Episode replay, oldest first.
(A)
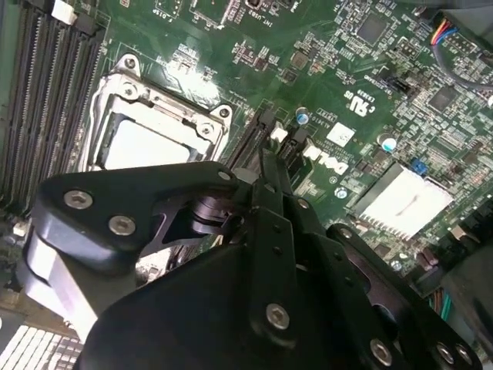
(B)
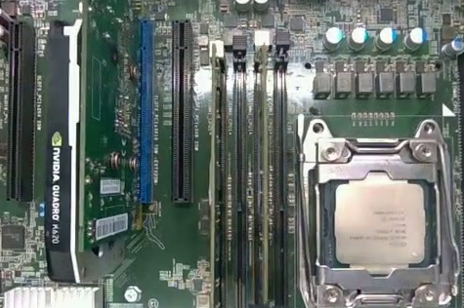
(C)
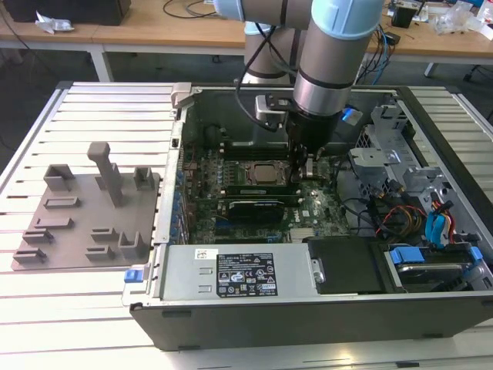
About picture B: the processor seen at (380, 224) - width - 1.7 inches
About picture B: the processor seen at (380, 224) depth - 7.3 inches
